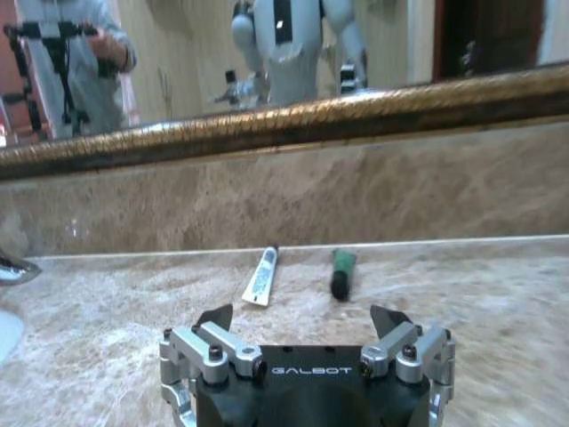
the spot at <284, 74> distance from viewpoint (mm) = 1250
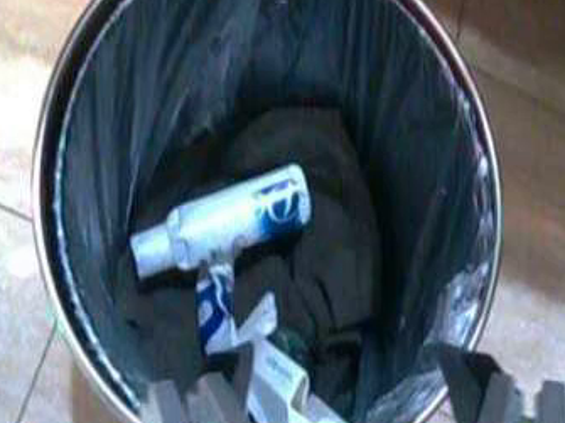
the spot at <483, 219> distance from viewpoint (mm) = 287
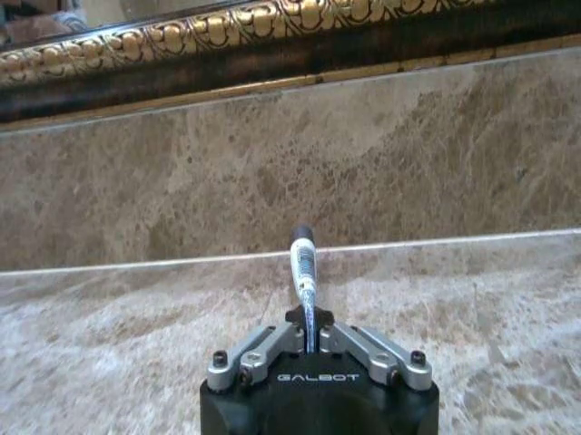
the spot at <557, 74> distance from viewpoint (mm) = 244
